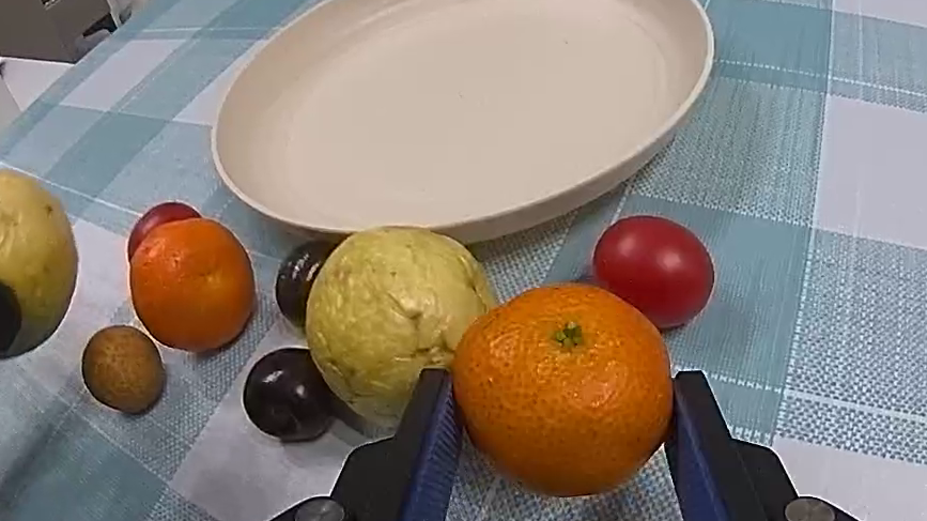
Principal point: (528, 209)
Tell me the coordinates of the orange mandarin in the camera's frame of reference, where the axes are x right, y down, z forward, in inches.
(0.0, 1.0, 4.1)
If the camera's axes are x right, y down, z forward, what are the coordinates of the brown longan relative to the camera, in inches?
(-5.1, 1.6, 6.2)
